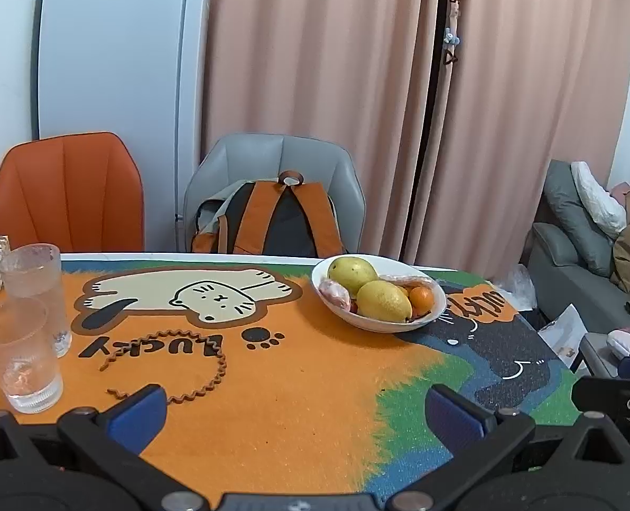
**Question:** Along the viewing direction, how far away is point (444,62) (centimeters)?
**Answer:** Close to 157.1 centimeters.

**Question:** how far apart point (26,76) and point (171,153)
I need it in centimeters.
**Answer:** I get 57.8 centimeters.

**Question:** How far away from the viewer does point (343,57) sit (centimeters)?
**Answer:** Point (343,57) sits about 152.6 centimeters away.

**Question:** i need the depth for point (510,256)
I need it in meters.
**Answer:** I'd say 2.145 meters.

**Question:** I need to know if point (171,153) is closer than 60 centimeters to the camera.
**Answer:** No

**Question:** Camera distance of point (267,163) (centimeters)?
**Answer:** It's about 105.6 centimeters away.

